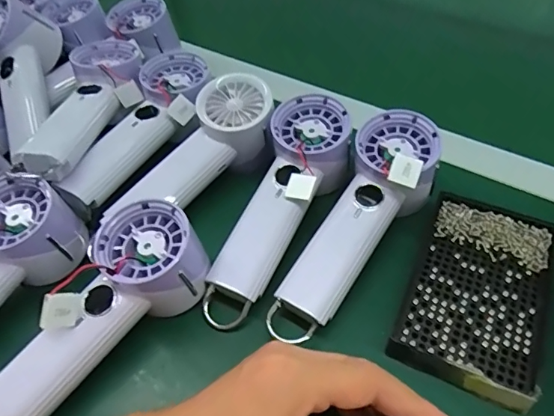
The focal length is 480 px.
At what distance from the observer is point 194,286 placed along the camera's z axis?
33.2 centimetres

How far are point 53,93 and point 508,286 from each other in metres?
0.427

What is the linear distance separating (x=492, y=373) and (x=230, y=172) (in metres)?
0.243

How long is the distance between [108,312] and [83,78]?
0.232 m

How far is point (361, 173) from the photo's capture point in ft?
1.207

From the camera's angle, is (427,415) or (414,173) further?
(414,173)

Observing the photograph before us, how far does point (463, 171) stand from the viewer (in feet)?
1.368

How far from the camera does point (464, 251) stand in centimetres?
34.8

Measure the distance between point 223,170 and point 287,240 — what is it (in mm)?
91

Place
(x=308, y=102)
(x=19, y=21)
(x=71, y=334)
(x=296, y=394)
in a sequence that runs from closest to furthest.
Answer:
(x=296, y=394)
(x=71, y=334)
(x=308, y=102)
(x=19, y=21)

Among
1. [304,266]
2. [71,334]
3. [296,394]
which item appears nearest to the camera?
[296,394]

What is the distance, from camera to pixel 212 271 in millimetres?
336

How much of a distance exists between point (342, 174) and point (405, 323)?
13.4 centimetres

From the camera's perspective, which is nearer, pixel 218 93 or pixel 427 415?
pixel 427 415

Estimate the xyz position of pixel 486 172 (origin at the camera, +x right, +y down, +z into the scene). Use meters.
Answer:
(0.184, -0.031, 0.419)

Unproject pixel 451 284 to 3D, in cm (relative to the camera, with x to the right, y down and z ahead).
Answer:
(12.1, 5.4, 33.2)

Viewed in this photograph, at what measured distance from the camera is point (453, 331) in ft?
1.014

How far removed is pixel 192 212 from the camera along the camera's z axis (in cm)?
38.6

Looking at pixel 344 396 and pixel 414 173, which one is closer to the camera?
pixel 344 396

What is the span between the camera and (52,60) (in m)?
0.468

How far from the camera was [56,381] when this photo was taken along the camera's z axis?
0.283 m

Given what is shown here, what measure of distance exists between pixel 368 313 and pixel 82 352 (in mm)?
196

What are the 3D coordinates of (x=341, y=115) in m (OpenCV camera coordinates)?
(0.052, -0.074, 0.380)
